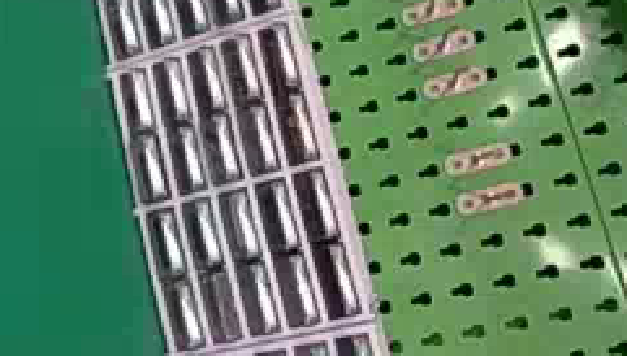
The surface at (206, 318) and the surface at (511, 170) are 399 millimetres apart.
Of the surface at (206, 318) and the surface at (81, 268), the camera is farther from the surface at (206, 318).
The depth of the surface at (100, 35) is 623 millimetres.
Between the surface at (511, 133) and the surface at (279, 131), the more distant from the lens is the surface at (511, 133).
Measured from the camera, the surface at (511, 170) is 702 millimetres away.
